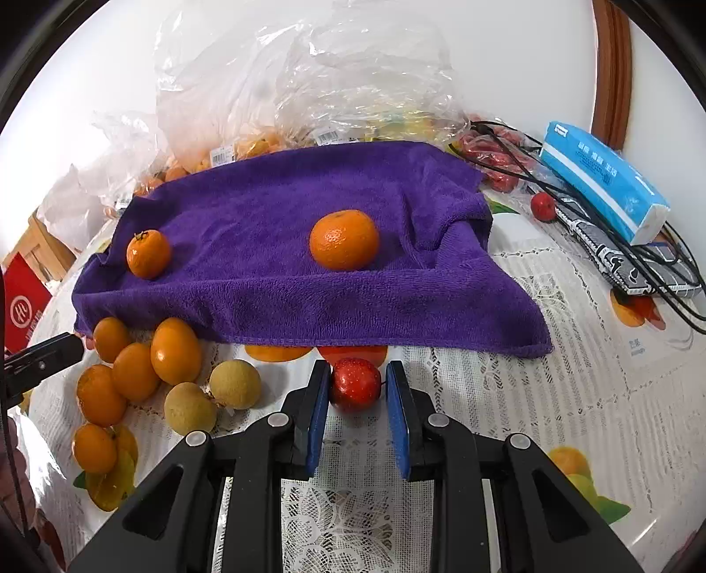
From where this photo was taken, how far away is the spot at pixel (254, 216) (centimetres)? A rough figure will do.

23

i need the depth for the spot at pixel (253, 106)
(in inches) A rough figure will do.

10

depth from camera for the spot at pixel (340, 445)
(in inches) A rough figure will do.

4

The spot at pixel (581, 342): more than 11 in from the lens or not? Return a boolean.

False

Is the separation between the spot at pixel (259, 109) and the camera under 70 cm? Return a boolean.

True

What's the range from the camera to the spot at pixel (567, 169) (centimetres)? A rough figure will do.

20

